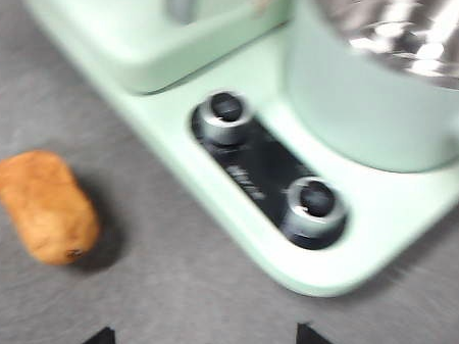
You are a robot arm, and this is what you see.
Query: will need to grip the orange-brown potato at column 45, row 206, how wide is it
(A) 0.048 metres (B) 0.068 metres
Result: A
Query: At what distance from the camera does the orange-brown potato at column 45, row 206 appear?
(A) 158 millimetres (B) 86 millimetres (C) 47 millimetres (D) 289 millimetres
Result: D
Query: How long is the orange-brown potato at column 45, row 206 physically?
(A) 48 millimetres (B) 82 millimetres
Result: B
